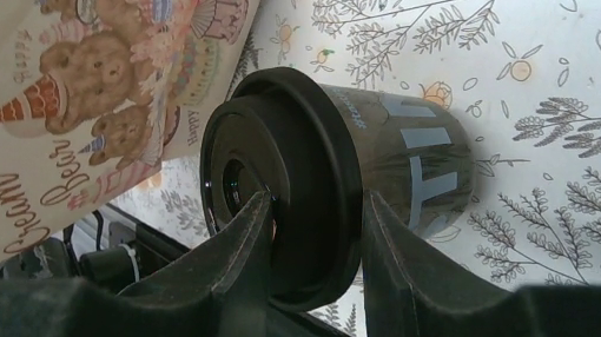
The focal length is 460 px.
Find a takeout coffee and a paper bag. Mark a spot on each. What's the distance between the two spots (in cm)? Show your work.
Takeout coffee: at (400, 165), depth ≈ 17.5 cm
Paper bag: at (76, 92), depth ≈ 24.9 cm
Difference in the image plane ≈ 16.7 cm
Depth difference = 24.9 − 17.5 = 7.4 cm
Distance = √(difference in the image plane² + depth difference²) = √(16.7² + 7.4²) = 18.3 cm
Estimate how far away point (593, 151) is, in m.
0.188
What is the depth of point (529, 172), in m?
0.207
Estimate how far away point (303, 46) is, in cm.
31.5
